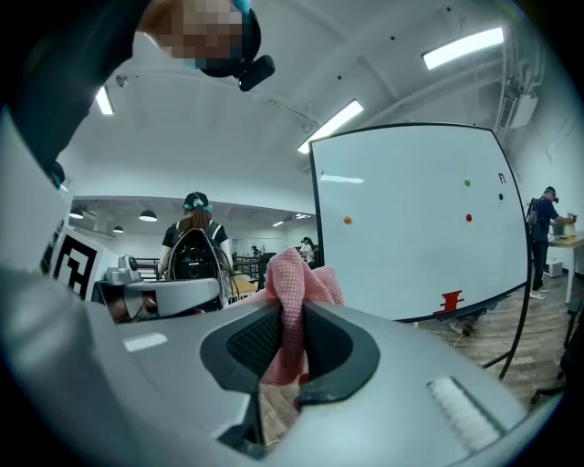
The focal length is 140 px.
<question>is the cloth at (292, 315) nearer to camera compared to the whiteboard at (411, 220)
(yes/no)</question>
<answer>yes</answer>
